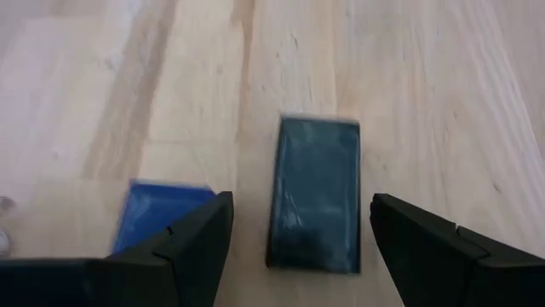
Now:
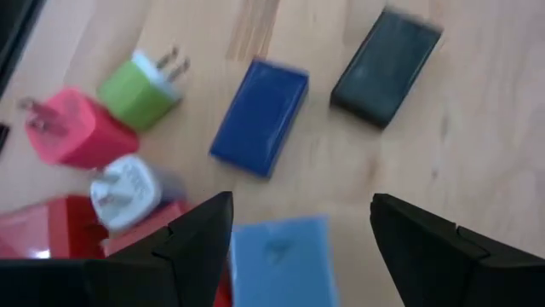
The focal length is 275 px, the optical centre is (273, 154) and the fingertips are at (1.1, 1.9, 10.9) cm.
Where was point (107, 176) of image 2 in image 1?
out of view
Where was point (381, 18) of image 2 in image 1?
[283, 127]
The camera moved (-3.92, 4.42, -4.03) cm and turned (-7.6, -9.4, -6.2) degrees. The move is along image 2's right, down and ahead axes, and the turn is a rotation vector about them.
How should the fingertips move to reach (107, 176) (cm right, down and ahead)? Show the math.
Match in image 1: out of view, so can't triangulate
Depth ≈ 13.1 cm
Right of the camera = (x − centre x) × depth ÷ focal length = (107 − 273) × 13.1 ÷ 275 = -7.9 cm
Down from the camera = (y − centre y) × depth ÷ focal length = (176 − 154) × 13.1 ÷ 275 = 1.0 cm
Offset = (right, down, depth) − fingertips = (-7.9, 1.0, 13.1) − (1.1, 1.9, 10.9) = (-9.0, -0.9, 2.2) cm
If I closed now, would that point be between the fingertips? no
